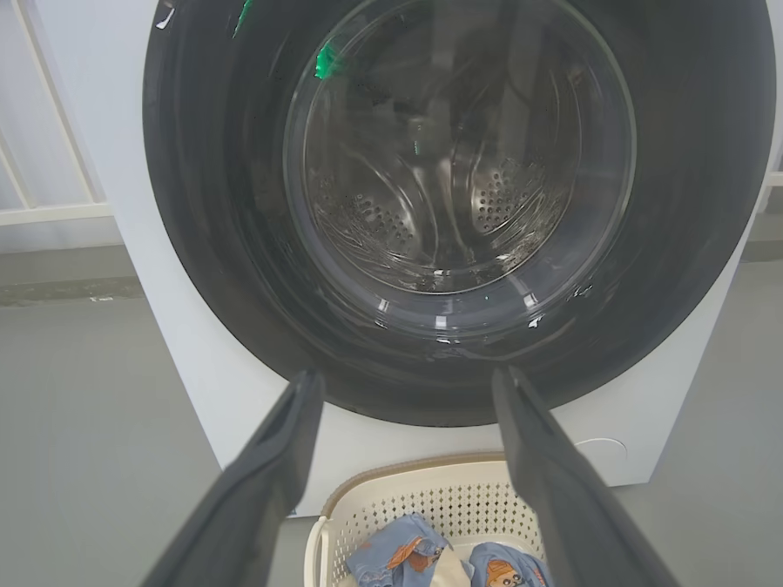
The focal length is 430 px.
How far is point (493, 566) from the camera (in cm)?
48.8
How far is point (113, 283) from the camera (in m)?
1.171
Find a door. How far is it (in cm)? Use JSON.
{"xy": [228, 219], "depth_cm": 35.3}
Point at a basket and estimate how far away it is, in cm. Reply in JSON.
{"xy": [421, 506], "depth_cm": 55.6}
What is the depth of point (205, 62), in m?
0.293
